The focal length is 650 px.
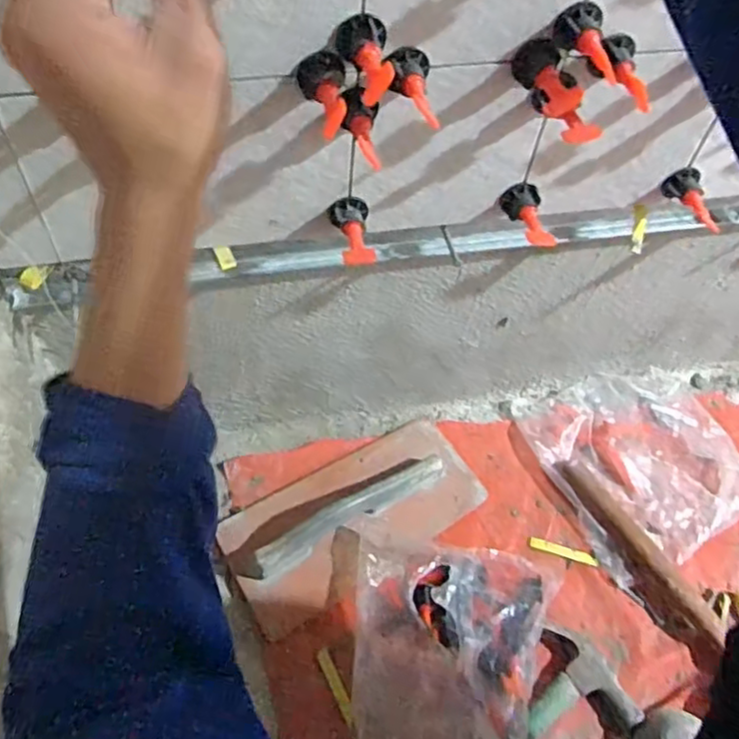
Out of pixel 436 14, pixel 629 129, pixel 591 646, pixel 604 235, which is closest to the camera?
pixel 436 14

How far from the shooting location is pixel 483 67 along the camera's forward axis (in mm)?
454

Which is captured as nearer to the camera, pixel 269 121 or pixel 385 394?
pixel 269 121

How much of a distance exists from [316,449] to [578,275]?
1.239 feet

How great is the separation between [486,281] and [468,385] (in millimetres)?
214

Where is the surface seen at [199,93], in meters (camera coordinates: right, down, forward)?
(-0.062, -0.100, 0.230)

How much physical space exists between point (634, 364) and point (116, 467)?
77.5 centimetres

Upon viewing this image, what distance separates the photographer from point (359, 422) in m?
0.868

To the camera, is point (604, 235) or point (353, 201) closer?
point (353, 201)

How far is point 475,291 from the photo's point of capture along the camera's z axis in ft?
2.306

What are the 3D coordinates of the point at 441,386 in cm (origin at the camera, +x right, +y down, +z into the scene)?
(9.3, 2.2, 85.9)

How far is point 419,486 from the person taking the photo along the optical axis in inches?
32.77

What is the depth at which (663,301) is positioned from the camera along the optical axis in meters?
0.789

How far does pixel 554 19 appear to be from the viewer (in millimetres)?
435

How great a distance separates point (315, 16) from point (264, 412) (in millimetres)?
534

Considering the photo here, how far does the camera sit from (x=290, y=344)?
0.694 metres

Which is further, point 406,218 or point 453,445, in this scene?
point 453,445

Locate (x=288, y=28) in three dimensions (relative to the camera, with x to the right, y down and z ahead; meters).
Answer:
(-0.050, -0.211, 0.394)

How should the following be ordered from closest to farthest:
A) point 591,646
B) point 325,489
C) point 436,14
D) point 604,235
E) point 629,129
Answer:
point 436,14 → point 629,129 → point 604,235 → point 591,646 → point 325,489

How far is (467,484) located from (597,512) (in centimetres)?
16.4

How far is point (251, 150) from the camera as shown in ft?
1.502

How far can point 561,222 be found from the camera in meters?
0.614

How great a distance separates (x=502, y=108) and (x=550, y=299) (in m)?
0.303
